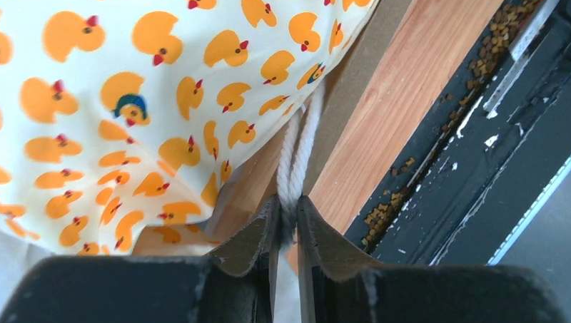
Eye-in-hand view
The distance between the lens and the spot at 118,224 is 5 inches.
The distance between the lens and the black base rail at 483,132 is 12 inches.
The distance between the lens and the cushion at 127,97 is 4 inches.
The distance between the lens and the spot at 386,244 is 13 inches.
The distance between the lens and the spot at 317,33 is 5 inches.
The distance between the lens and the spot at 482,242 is 13 inches.
